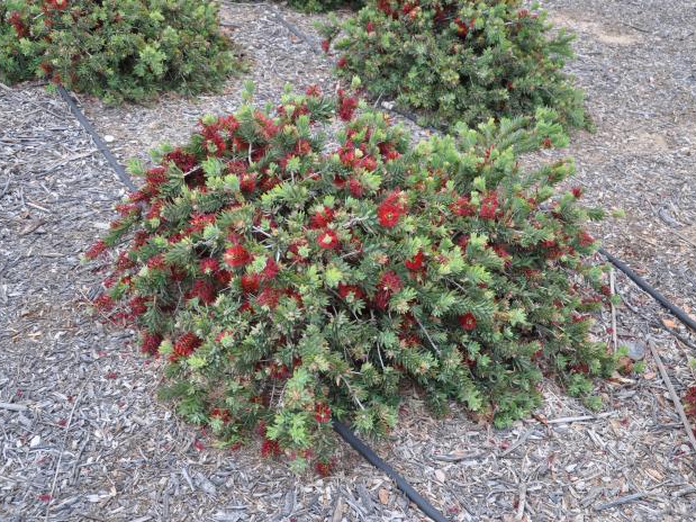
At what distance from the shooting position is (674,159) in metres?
4.77

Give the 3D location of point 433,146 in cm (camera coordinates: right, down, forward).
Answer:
(44, -58, 323)

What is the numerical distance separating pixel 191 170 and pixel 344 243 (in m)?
0.88

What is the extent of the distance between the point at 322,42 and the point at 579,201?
8.23ft

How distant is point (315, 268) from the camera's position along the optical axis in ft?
7.56

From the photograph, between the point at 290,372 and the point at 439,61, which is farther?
the point at 439,61

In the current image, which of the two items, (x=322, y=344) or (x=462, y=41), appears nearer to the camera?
(x=322, y=344)

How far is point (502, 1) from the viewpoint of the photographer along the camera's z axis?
4639mm

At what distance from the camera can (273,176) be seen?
9.02ft

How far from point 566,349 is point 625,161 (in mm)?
2400

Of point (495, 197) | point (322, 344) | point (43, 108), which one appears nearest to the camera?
point (322, 344)

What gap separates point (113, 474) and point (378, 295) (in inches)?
47.6

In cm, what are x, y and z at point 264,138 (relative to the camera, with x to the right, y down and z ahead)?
(-37, -55, 286)

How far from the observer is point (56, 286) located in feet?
10.2

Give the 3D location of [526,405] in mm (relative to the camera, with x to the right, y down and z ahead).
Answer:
(773, 625, 2728)

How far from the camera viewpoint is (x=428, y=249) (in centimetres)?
251

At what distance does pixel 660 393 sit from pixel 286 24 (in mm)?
4439

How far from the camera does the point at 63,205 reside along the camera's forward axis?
356 centimetres

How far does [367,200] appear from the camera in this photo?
262 cm

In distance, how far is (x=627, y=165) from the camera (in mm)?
4663

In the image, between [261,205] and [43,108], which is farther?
[43,108]

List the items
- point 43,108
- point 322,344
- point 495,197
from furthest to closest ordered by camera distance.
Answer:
point 43,108, point 495,197, point 322,344

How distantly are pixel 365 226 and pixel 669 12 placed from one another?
6796 mm
